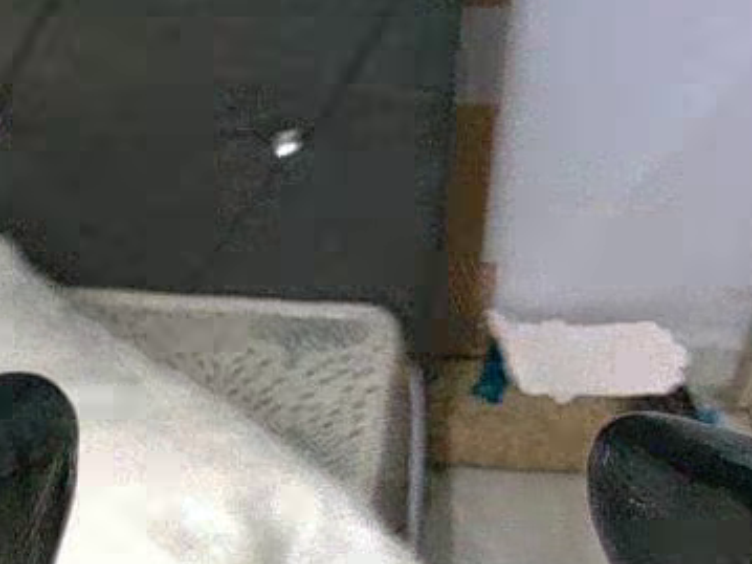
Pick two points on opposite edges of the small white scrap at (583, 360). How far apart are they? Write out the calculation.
Real span ~ 24.0 cm
Endpoints: (503, 356), (685, 366)
Span in the image = sqrt((685 - 503)**2 + (366 - 356)**2) = 182 px
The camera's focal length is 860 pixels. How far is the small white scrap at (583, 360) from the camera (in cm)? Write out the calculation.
Distance from the camera = focal length * real span / span in the image = 860 * 24.0 / 182 = 113.4 cm
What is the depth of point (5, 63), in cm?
72.8
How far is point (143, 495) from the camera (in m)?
0.417
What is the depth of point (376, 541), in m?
0.449
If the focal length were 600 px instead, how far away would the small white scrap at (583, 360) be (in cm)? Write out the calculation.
Distance from the camera = focal length * real span / span in the image = 600 * 24.0 / 182 = 79.1 cm
